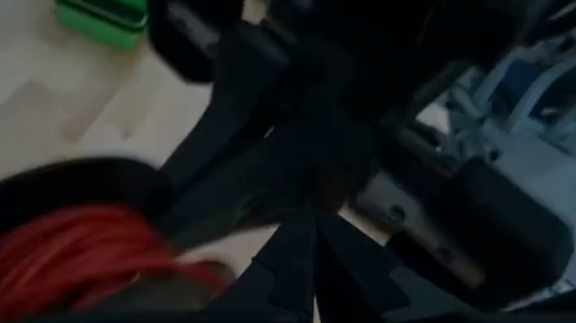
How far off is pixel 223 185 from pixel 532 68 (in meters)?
2.102

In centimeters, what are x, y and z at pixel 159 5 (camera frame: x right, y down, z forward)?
(-5.8, -7.0, 18.5)

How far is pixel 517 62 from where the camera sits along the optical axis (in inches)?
75.79

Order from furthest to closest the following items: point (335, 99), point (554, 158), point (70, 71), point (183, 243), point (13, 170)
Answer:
point (554, 158) > point (70, 71) > point (13, 170) > point (335, 99) > point (183, 243)

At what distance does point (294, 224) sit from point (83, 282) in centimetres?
4.6

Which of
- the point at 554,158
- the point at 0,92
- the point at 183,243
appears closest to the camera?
the point at 183,243

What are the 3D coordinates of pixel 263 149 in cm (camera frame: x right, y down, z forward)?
(-0.9, -0.4, 14.6)

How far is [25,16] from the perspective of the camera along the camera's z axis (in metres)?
0.504

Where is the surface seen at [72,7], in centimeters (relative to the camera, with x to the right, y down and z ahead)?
(-26.4, -18.9, 49.6)

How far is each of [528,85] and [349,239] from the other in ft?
6.848

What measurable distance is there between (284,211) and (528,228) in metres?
0.077

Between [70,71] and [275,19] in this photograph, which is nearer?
[275,19]

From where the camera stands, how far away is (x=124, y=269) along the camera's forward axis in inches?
3.72

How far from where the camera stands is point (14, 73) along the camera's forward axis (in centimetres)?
45.3

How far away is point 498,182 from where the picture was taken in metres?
0.136

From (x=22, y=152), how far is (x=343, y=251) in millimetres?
433

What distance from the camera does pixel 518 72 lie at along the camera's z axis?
1.910 meters

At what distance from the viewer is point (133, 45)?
0.562 metres

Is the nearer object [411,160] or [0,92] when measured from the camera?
[411,160]

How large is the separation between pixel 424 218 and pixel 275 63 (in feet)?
0.248

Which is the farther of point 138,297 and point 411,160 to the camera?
point 411,160

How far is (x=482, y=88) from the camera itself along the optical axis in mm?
1943

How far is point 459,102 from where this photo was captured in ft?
6.614
